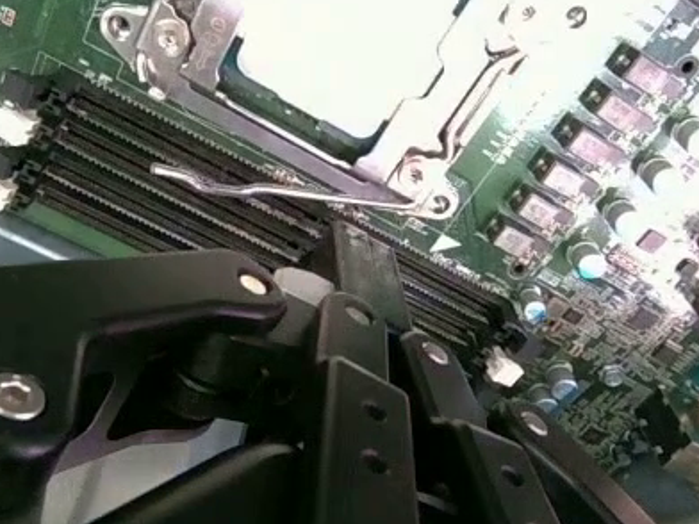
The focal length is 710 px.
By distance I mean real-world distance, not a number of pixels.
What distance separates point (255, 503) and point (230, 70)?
0.126 metres

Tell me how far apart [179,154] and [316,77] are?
4.3cm

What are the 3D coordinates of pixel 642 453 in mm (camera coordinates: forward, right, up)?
(243, 100, -66)

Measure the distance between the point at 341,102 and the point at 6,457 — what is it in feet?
0.430

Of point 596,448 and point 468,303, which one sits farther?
point 596,448

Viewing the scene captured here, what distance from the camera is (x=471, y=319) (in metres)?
0.216

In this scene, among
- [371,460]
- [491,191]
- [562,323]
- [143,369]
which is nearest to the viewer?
[371,460]

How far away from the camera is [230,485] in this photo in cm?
7.7

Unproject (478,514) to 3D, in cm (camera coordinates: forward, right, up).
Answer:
(8.7, 1.6, -3.1)

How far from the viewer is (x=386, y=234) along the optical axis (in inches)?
8.06

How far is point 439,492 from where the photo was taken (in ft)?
0.316

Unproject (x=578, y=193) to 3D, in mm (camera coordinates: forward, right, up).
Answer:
(199, 62, 18)

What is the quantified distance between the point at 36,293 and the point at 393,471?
0.048m

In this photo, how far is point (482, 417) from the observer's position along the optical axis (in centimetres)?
11.3

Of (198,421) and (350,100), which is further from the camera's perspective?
(350,100)

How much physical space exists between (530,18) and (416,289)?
79mm

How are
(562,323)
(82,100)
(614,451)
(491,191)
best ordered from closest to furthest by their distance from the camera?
1. (82,100)
2. (491,191)
3. (562,323)
4. (614,451)

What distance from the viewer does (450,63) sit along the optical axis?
0.176m

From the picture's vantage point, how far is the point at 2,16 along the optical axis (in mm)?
172

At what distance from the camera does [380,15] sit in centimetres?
16.8

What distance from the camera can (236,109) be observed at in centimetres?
18.1

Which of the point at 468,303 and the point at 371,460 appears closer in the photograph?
the point at 371,460
